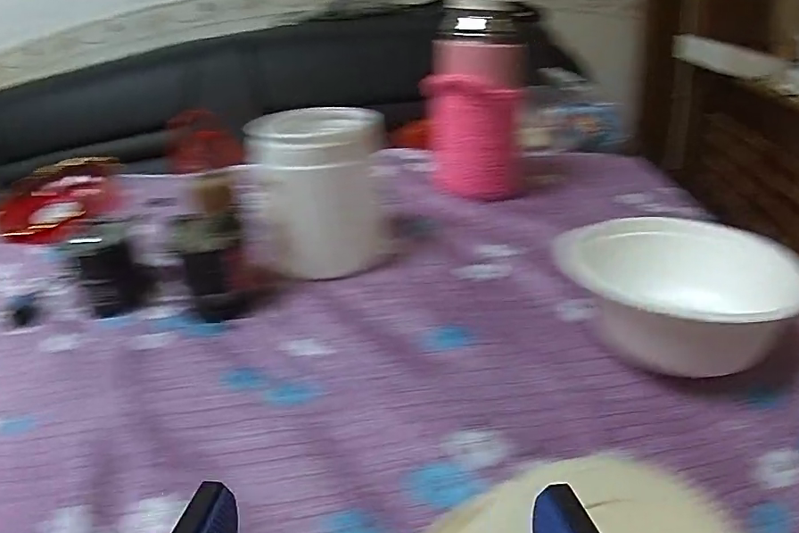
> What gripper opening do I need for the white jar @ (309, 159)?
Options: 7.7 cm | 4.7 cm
7.7 cm
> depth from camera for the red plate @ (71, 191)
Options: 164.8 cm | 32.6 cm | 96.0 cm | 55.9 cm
55.9 cm
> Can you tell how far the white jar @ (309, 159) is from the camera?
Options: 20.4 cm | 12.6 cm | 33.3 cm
33.3 cm
